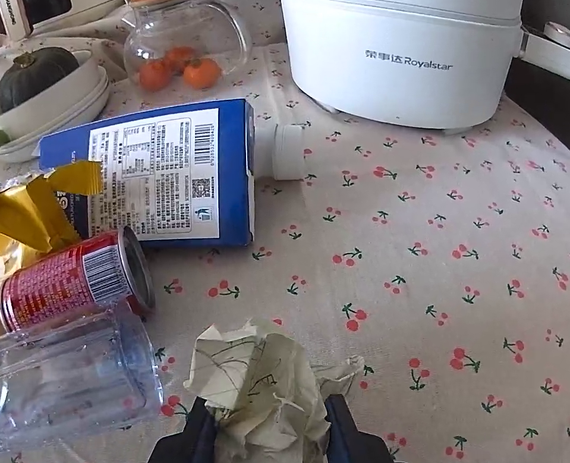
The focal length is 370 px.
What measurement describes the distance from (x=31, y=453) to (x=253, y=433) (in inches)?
6.12

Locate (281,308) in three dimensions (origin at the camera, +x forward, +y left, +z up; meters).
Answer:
(0.199, 0.002, -0.042)

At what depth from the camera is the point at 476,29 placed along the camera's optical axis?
0.706 feet

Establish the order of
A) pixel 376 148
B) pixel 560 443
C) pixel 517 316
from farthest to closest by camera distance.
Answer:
pixel 376 148 → pixel 517 316 → pixel 560 443

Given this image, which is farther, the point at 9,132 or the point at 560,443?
the point at 9,132

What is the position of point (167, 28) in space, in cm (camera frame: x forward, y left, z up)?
(33.1, 11.7, 22.1)

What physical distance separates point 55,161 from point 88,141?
0.03 meters

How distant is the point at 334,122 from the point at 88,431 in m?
0.30

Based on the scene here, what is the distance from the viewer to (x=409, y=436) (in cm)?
14.6

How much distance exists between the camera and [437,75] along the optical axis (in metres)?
0.25

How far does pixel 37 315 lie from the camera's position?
15.9 cm

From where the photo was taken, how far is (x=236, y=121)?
20.9cm

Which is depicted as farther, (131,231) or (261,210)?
(261,210)

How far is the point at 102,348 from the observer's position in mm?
141

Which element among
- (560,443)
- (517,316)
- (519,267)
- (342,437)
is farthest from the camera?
(519,267)

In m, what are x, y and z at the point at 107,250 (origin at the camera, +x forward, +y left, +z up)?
(0.172, 0.090, -0.006)

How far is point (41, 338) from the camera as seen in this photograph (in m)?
0.15

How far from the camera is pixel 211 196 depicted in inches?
8.36

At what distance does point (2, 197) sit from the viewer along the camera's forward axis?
0.551 ft

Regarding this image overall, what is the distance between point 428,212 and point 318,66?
0.15 m

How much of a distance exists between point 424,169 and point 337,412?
0.731 feet

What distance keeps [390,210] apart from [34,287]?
224 mm

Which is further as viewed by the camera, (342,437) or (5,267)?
(5,267)
